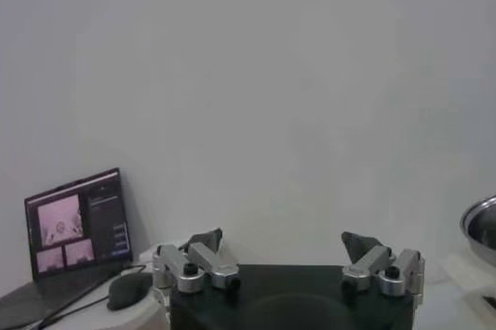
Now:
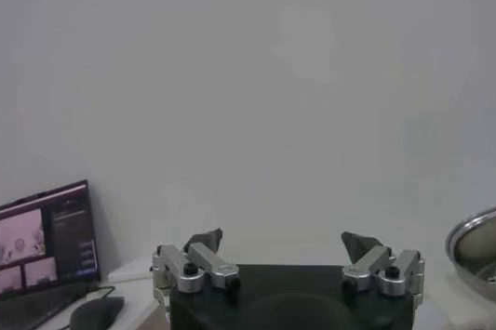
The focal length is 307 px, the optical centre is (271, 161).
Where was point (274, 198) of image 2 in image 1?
[294, 183]
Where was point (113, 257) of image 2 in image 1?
[143, 239]
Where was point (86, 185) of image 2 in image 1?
[117, 172]
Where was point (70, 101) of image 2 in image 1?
[101, 94]
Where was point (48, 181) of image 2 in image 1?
[84, 169]
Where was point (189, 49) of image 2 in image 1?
[211, 40]
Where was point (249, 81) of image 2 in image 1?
[269, 69]
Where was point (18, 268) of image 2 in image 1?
[59, 248]
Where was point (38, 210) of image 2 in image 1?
[76, 196]
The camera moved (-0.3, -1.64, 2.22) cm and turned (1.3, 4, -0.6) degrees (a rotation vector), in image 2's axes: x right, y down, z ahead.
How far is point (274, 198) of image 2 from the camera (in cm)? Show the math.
Same point in image 1: (294, 183)
Lens distortion: small
With the camera's turn undone = (294, 183) rotated by (-1.3, -4, 0.6) degrees = (272, 190)
Disparity in y = 190 − 198 = -8 px, too small to triangulate
Estimated depth ≈ 69.1 cm
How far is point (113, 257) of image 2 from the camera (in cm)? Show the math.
Same point in image 1: (143, 239)
Lens distortion: small
With the camera's turn undone = (143, 239) rotated by (-1.3, -4, 0.6) degrees = (115, 248)
Disparity in y = 248 − 257 = -9 px, too small to triangulate
Estimated depth ≈ 78.0 cm
